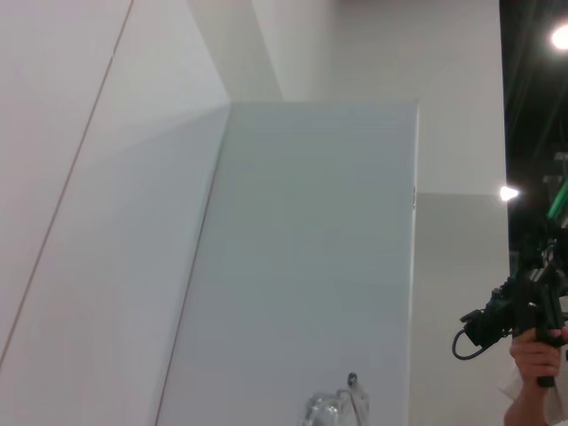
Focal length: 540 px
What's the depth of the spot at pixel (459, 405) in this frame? 1.70 metres.
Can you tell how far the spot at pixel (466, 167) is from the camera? 2.06 metres.
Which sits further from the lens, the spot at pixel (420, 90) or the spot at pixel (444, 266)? The spot at pixel (420, 90).
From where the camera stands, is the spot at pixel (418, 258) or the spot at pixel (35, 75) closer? The spot at pixel (35, 75).
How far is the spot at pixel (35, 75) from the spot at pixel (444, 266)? 1.62 metres.
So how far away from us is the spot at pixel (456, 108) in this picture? 2.19 metres.
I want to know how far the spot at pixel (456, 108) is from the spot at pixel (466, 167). 0.28 metres.
